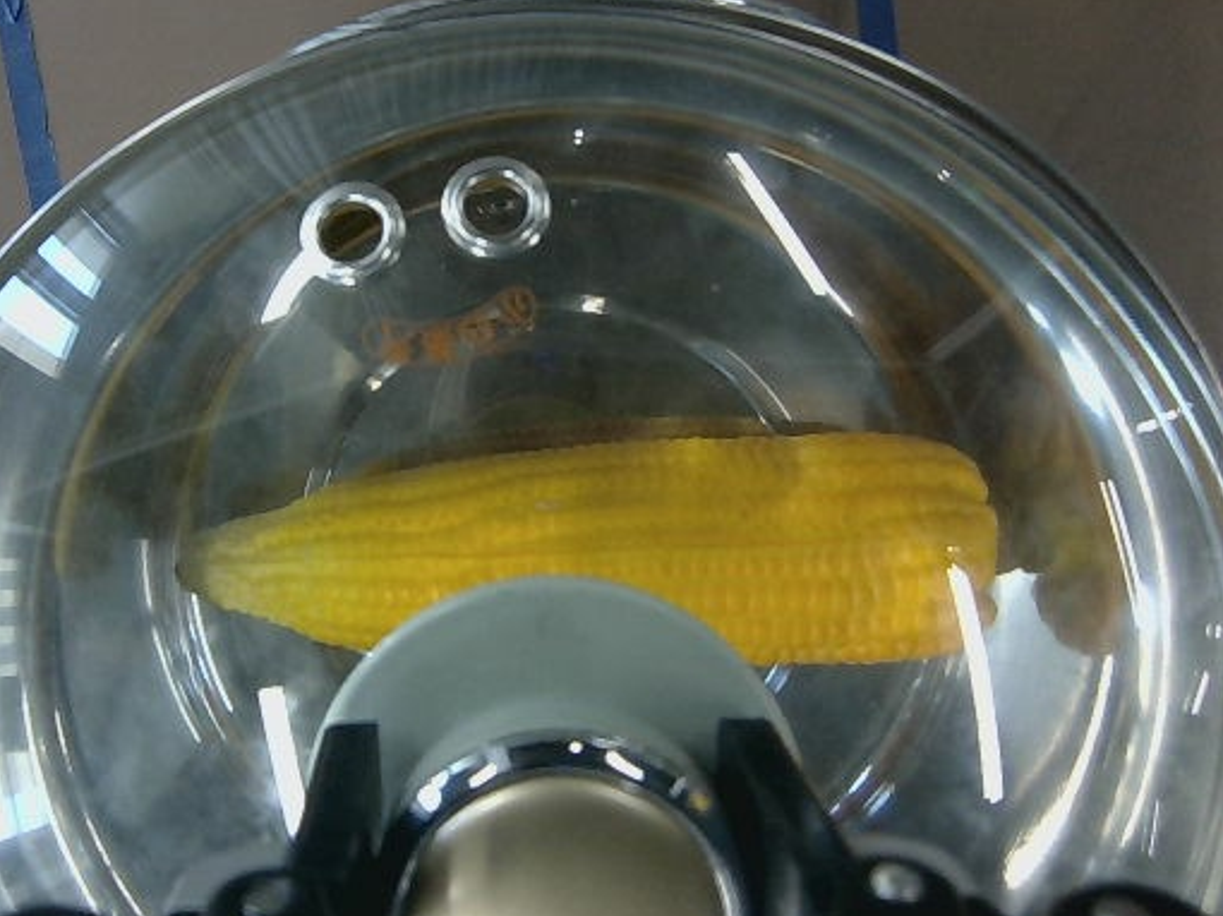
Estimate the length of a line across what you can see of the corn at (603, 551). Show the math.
True size ≈ 17.1 cm
Endpoints: (185, 560), (993, 543)
Size in the image = sqrt((993 - 185)^2 + (560 - 543)^2) = 808 px
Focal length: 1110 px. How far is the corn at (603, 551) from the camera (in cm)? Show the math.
Distance = focal length * true size / size in the image = 1110 * 17.1 / 808 = 23.5 cm
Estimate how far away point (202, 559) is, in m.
0.244
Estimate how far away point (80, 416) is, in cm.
20.7
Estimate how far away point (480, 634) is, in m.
0.151
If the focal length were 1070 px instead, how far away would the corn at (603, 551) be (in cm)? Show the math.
Distance = focal length * true size / size in the image = 1070 * 17.1 / 808 = 22.6 cm
